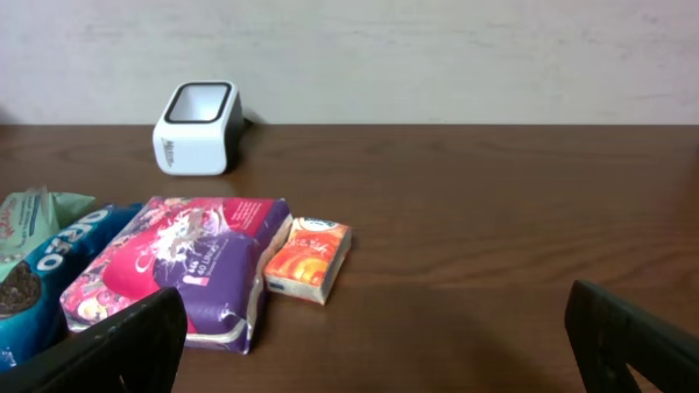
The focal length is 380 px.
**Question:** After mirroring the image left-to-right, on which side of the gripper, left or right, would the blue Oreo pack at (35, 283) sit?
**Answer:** right

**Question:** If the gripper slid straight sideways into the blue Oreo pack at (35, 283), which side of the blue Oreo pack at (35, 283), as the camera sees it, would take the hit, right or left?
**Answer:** right

